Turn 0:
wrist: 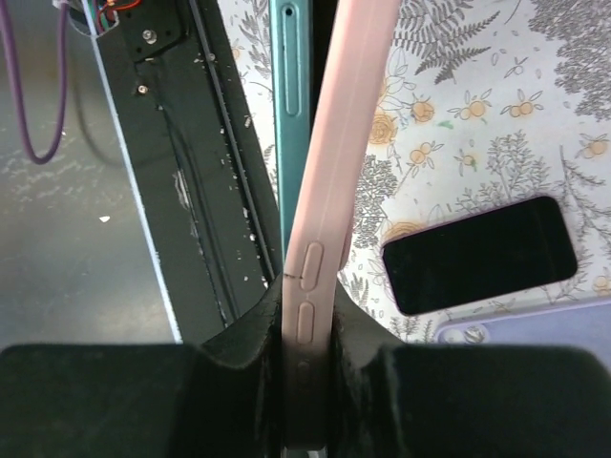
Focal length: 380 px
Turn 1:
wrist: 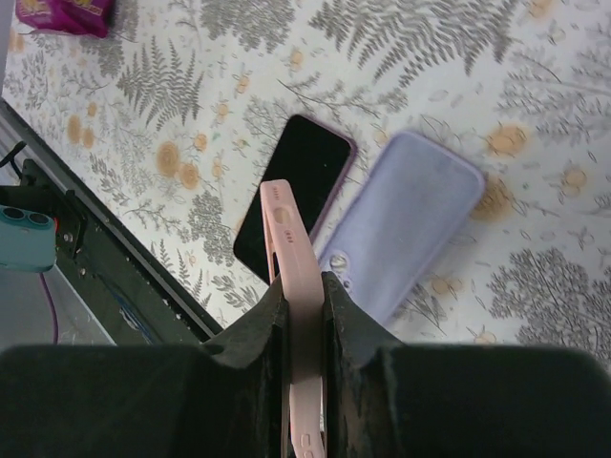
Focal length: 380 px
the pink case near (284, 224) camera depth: 14.1cm
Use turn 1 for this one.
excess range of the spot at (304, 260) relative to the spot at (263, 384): 6.6cm
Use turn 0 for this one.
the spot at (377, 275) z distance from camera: 34.6cm
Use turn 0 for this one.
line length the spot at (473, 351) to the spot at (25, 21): 61.9cm
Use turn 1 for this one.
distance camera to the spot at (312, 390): 12.2cm
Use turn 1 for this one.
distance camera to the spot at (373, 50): 28.0cm
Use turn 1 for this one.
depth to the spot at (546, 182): 22.8cm
